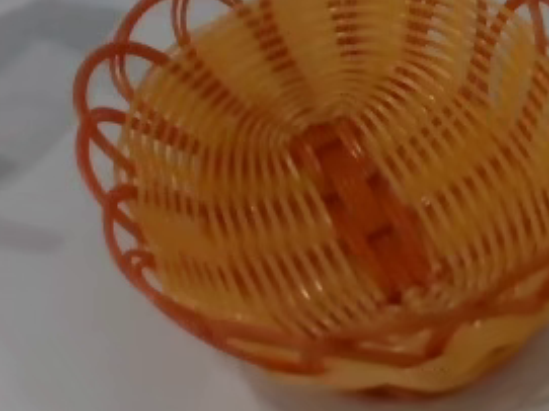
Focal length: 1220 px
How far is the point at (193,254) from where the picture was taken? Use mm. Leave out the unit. 313
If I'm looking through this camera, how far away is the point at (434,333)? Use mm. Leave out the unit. 242
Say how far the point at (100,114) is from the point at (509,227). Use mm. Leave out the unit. 117
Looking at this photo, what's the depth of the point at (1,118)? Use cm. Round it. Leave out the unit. 43
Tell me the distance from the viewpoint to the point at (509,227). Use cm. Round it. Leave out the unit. 30
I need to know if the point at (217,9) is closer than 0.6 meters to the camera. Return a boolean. True
